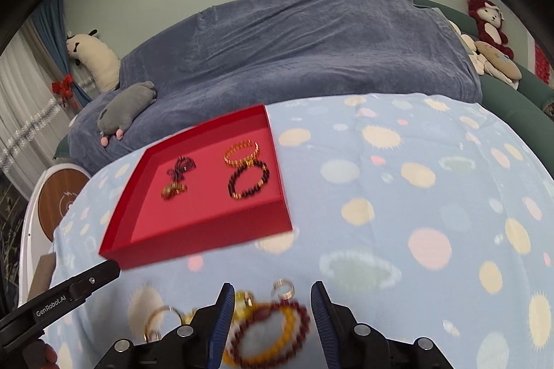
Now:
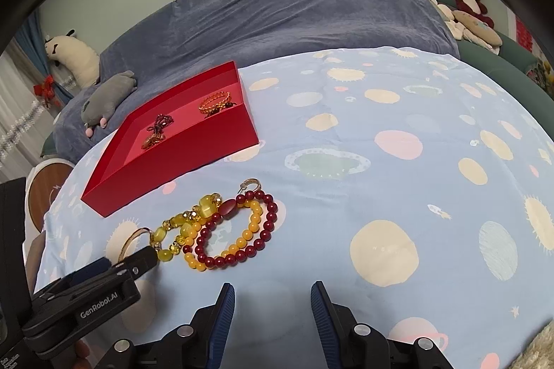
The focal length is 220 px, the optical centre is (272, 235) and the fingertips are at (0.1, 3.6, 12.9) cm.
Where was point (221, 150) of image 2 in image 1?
[252, 233]
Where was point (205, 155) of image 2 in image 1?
[235, 236]
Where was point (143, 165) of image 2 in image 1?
[168, 240]
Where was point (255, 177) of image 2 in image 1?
[289, 277]
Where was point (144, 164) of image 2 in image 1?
[170, 240]
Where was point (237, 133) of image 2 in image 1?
[270, 221]
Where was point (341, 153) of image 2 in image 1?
[375, 260]
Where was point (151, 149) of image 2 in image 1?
[174, 221]
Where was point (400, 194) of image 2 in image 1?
[422, 311]
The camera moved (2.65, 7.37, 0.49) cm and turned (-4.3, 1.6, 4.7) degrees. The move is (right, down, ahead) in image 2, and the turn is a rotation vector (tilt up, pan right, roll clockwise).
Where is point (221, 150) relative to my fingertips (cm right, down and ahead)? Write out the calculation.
In image 1: (252, 233)
Lens distortion: too large to triangulate
Depth ≈ 21.0 cm
Right of the camera ≈ -5.3 cm
Down from the camera ≈ -8.7 cm
From the fingertips = (right, down, depth) − fingertips = (-5.3, -8.7, 21.0) − (0.1, 3.6, 12.9) = (-5.4, -12.3, 8.1) cm
If I closed now, would that point be between the fingertips? no
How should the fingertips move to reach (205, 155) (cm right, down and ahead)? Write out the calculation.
In image 1: (235, 236)
Lens distortion: too large to triangulate
Depth ≈ 21.1 cm
Right of the camera ≈ -7.0 cm
Down from the camera ≈ -8.3 cm
From the fingertips = (right, down, depth) − fingertips = (-7.0, -8.3, 21.1) − (0.1, 3.6, 12.9) = (-7.1, -11.9, 8.2) cm
If I closed now, would that point be between the fingertips? no
